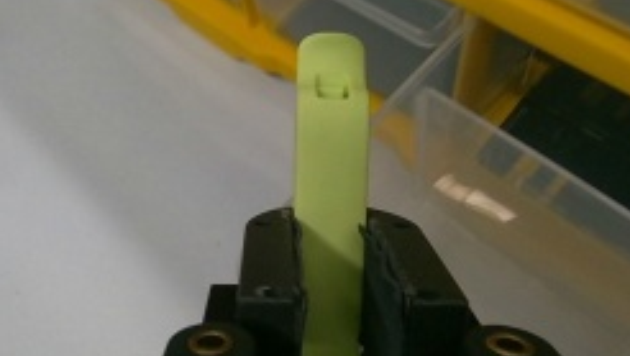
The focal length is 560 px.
Query: Point to the lime-green plastic clip.
Result: (x=331, y=162)
